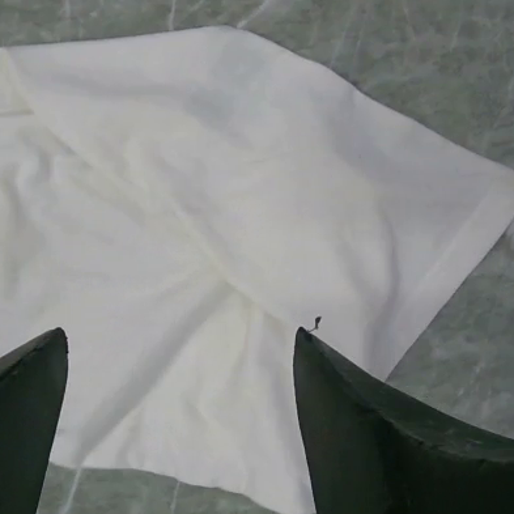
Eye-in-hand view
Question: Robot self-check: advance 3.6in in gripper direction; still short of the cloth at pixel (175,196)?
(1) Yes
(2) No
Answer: (1)

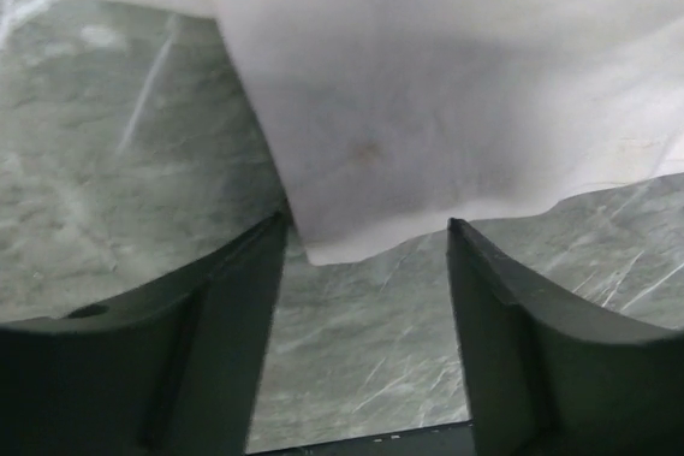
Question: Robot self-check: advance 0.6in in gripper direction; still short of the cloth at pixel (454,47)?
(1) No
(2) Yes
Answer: (2)

